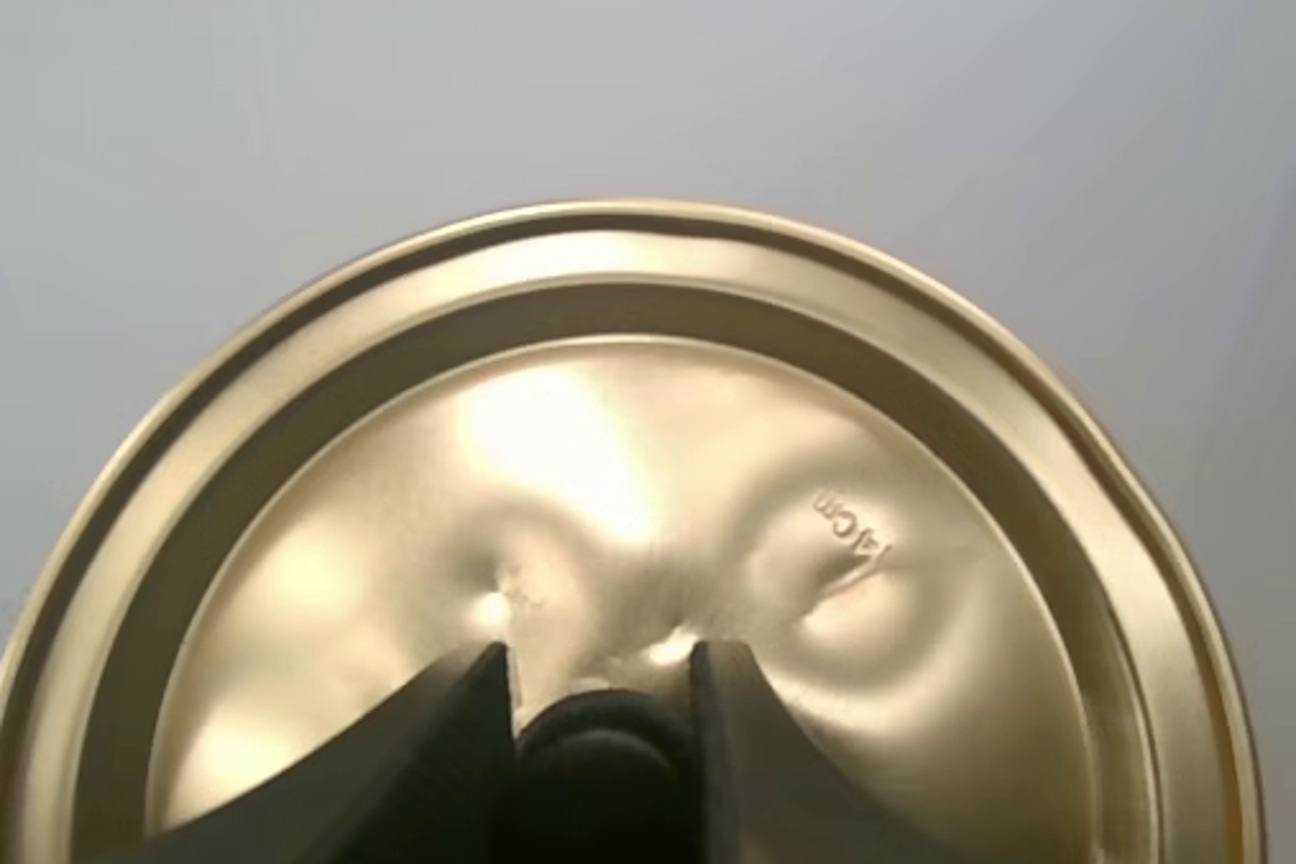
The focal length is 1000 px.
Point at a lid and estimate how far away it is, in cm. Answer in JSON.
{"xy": [601, 438], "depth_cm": 14.9}
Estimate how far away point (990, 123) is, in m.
0.45
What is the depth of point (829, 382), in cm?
15.0
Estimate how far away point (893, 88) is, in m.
0.44
